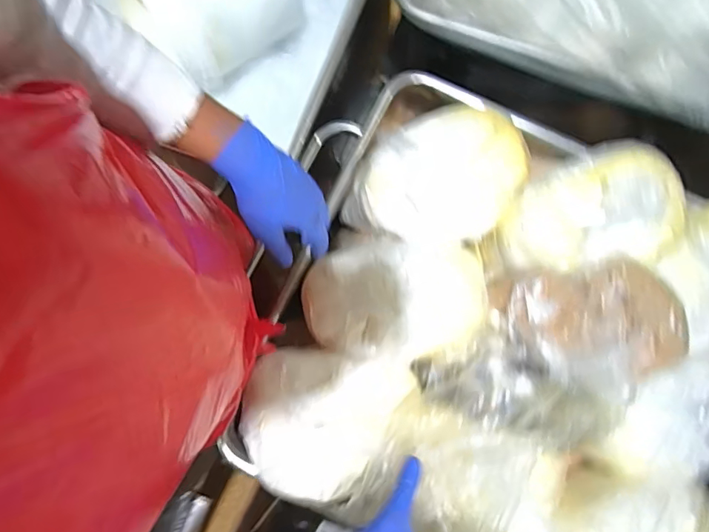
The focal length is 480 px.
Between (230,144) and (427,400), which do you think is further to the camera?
(427,400)

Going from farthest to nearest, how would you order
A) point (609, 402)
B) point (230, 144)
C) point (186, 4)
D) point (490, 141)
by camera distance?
1. point (186, 4)
2. point (490, 141)
3. point (609, 402)
4. point (230, 144)

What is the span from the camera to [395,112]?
86.0 cm

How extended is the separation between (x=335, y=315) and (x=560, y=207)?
1.111 ft

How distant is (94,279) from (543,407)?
549 millimetres

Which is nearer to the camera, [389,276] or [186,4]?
[389,276]

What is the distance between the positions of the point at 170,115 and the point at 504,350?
47.5cm

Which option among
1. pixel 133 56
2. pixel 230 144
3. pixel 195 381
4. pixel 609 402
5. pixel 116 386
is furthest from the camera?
pixel 609 402

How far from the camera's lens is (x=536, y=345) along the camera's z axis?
60.9 cm

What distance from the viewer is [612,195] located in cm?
63.4

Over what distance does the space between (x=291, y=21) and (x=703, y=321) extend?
3.214 ft

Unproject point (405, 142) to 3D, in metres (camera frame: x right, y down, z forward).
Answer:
(0.072, -0.173, 0.676)

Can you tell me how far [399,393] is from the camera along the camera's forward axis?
646mm

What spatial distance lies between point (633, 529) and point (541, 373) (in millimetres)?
211

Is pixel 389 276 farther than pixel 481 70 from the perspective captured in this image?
No

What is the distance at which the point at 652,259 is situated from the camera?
63.8 centimetres

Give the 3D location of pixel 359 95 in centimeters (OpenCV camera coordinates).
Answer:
(1.3, -41.4, 117.2)

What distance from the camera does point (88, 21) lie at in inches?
13.44

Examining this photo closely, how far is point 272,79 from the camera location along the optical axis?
4.226ft

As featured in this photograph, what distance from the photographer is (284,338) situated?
714 mm

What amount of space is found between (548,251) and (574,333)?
4.56 inches

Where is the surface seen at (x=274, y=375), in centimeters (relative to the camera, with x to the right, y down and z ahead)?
(-10.1, 13.8, 61.1)

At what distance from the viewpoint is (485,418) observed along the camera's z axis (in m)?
0.594
